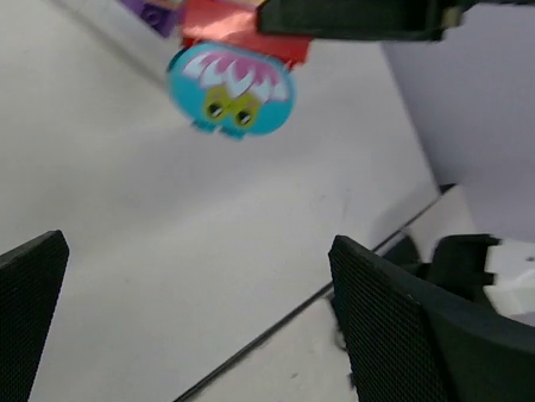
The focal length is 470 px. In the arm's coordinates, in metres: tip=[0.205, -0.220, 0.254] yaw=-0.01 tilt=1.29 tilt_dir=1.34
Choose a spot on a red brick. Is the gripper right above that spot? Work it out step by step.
Red brick: pixel (245, 24)
Spot straight below the gripper: (5, 298)
Gap right in the picture ≈ 0.036 m
Gap up in the picture ≈ 0.111 m
Picture right, in the arm's axes = (cos(yaw), sin(yaw)) = (cos(-0.01), sin(-0.01)) = (1.000, -0.010)
Picture up, in the arm's axes = (-sin(yaw), cos(yaw)) = (0.010, 1.000)
Move = gap right × picture right + gap up × picture up = 0.036 × (1.000, -0.010) + 0.111 × (0.010, 1.000) = (0.037, 0.111) m
New position = tip + move = (0.205, -0.220) + (0.037, 0.111) = (0.242, -0.109) m
Length of the move = √(0.037² + 0.111²) = 0.117 m
Lined up (within 0.02 m)? 0.117 ≥ 0.02, so no
